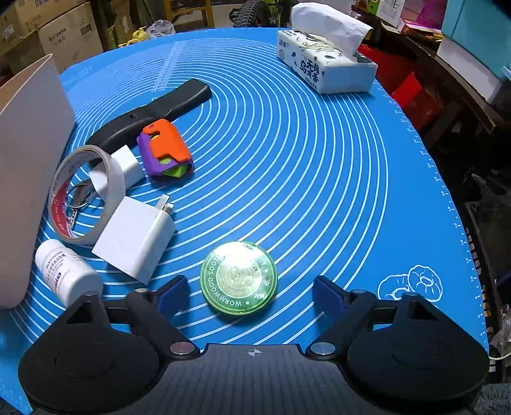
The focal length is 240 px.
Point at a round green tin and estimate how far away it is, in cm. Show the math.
Location: (239, 277)
Opposite edges: (200, 276), (277, 280)
Size in pixels = √((277 − 200)² + (280 − 276)²) = 77 px
True size ≈ 4.9 cm
Distance = focal length × true size ÷ size in pixels = 240 × 4.9 ÷ 77 = 15.3 cm
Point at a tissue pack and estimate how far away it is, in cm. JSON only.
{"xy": [325, 66], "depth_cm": 22.7}
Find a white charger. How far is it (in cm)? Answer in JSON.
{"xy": [137, 239], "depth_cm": 14.8}
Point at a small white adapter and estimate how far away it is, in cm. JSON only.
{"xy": [127, 166], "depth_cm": 18.4}
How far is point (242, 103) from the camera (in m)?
0.26
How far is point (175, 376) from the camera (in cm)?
4.6
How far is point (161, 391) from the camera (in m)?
0.04
